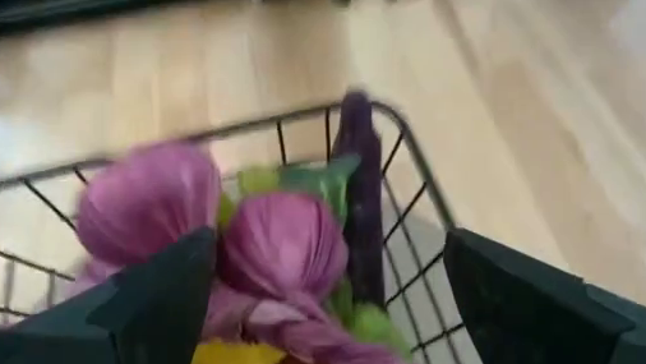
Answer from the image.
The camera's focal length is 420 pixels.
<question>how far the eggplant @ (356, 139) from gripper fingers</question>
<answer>105 millimetres</answer>
